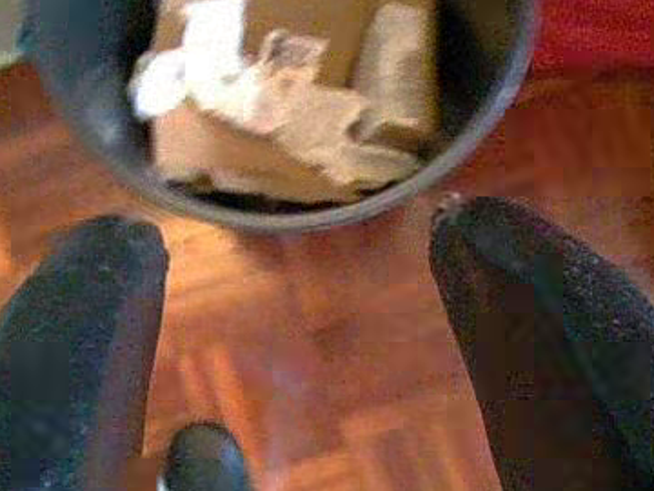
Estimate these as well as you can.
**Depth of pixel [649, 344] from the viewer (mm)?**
67 millimeters

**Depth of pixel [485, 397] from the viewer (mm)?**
95 millimeters

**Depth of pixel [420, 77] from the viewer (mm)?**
489 millimeters

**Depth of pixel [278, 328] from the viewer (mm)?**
668 millimeters

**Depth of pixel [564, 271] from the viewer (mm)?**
75 millimeters

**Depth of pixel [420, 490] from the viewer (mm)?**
661 millimeters

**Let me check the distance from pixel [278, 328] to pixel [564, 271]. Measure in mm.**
601 millimeters

